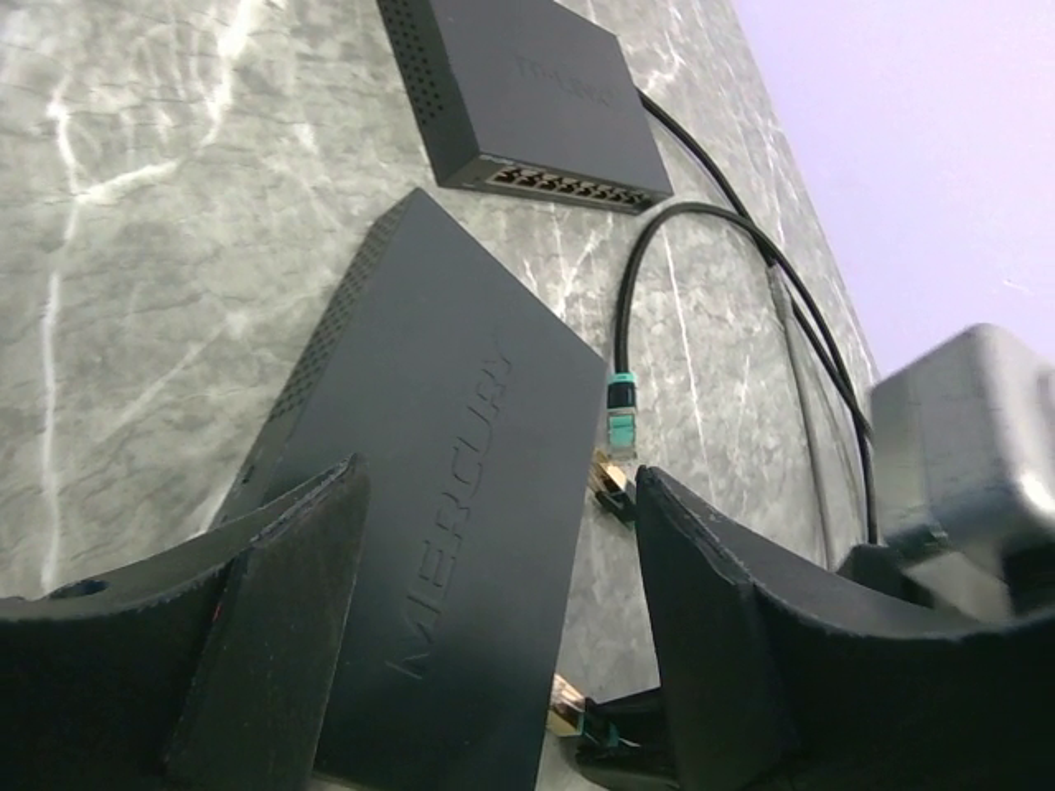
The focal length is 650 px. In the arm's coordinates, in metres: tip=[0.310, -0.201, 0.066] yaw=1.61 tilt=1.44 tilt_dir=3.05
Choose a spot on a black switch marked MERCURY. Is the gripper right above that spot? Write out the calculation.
Black switch marked MERCURY: at (445, 495)
Where the gripper would land: (420, 506)
Error right in the picture ~ 0.007 m
Error up in the picture ~ 0.006 m
Picture right, in the arm's axes = (cos(yaw), sin(yaw)) = (cos(1.61), sin(1.61)) = (-0.039, 0.999)
Picture up, in the arm's axes = (-sin(yaw), cos(yaw)) = (-0.999, -0.039)
Move = error right * picture right + error up * picture up = 0.007 * (-0.039, 0.999) + 0.006 * (-0.999, -0.039) = (-0.006, 0.007) m
Goal = tip + move = (0.310, -0.201) + (-0.006, 0.007) = (0.304, -0.194) m
Distance to move = sqrt((-0.006)**2 + 0.007**2) = 0.009 m
Lined up (within 0.02 m)? 0.009 < 0.02, so yes
